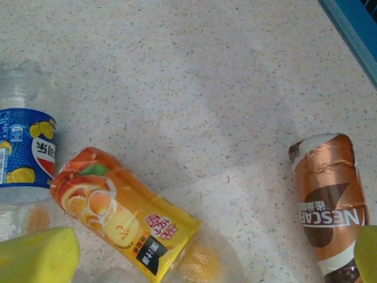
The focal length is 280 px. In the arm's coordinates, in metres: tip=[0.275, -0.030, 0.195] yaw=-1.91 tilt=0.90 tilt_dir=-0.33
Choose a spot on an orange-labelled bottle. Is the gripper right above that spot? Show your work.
Orange-labelled bottle: pixel (125, 223)
Where the gripper would land: (217, 256)
Error right in the picture ≈ -0.072 m
Error up in the picture ≈ 0.024 m
Picture right, in the arm's axes = (cos(yaw), sin(yaw)) = (cos(-1.91), sin(-1.91)) = (-0.333, -0.943)
Picture up, in the arm's axes = (-sin(yaw), cos(yaw)) = (0.943, -0.333)
Move = error right × picture right + error up × picture up = -0.072 × (-0.333, -0.943) + 0.024 × (0.943, -0.333) = (0.047, 0.060) m
Target = tip + move = (0.275, -0.030) + (0.047, 0.060) = (0.322, 0.030) m
Length of the move = √(0.047² + 0.060²) = 0.076 m
Lined up (within 0.02 m)? 0.076 ≥ 0.02, so no
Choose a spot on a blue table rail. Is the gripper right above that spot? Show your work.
Blue table rail: pixel (368, 41)
Where the gripper would land: (217, 256)
Error right in the picture ≈ 0.215 m
Error up in the picture ≈ 0.277 m
Picture right, in the arm's axes = (cos(yaw), sin(yaw)) = (cos(-1.91), sin(-1.91)) = (-0.333, -0.943)
Picture up, in the arm's axes = (-sin(yaw), cos(yaw)) = (0.943, -0.333)
Move = error right × picture right + error up × picture up = 0.215 × (-0.333, -0.943) + 0.277 × (0.943, -0.333) = (0.190, -0.295) m
Target = tip + move = (0.275, -0.030) + (0.190, -0.295) = (0.465, -0.325) m
Length of the move = √(0.190² + (-0.295)²) = 0.351 m
Lined up (within 0.02 m)? 0.351 ≥ 0.02, so no
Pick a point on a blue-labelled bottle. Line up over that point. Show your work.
Blue-labelled bottle: pixel (17, 147)
Where the gripper would land: (217, 256)
Error right in the picture ≈ -0.178 m
Error up in the picture ≈ 0.090 m
Picture right, in the arm's axes = (cos(yaw), sin(yaw)) = (cos(-1.91), sin(-1.91)) = (-0.333, -0.943)
Picture up, in the arm's axes = (-sin(yaw), cos(yaw)) = (0.943, -0.333)
Move = error right × picture right + error up × picture up = -0.178 × (-0.333, -0.943) + 0.090 × (0.943, -0.333) = (0.144, 0.138) m
Target = tip + move = (0.275, -0.030) + (0.144, 0.138) = (0.419, 0.108) m
Length of the move = √(0.144² + 0.138²) = 0.199 m
Lined up before the move (within 0.02 m)? 0.199 ≥ 0.02, so no
